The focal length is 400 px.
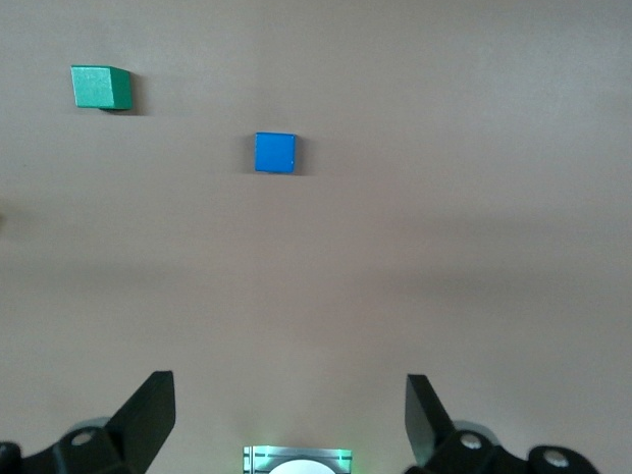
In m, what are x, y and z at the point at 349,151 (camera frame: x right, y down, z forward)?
(0.047, -0.121, 0.559)

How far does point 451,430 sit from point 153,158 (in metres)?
0.551

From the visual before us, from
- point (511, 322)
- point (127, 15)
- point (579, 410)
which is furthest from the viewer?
point (579, 410)

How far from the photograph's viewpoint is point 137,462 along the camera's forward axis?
12.0 centimetres

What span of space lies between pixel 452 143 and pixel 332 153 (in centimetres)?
16.9

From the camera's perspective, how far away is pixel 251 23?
513mm

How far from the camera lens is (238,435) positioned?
2.292 ft

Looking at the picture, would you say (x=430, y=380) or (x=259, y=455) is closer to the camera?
(x=430, y=380)

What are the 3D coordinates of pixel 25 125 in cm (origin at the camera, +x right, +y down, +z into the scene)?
(-40.4, -15.5, 55.0)

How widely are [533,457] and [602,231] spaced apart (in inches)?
24.72

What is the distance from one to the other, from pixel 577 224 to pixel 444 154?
0.774ft

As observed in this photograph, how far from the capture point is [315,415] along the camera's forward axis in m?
0.685

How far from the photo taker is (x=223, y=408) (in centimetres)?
68.2

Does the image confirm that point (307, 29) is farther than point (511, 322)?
No

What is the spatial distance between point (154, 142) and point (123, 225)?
0.136 metres

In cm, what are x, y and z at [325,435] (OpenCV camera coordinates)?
(1.7, 35.5, 69.8)

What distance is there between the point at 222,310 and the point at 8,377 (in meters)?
0.391

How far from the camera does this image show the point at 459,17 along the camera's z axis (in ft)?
1.676

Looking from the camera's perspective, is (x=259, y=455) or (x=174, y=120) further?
(x=259, y=455)

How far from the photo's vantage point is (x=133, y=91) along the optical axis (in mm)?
537

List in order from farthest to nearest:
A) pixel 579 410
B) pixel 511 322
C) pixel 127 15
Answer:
pixel 579 410
pixel 511 322
pixel 127 15

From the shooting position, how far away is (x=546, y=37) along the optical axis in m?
0.517

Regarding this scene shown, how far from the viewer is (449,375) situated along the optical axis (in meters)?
0.662
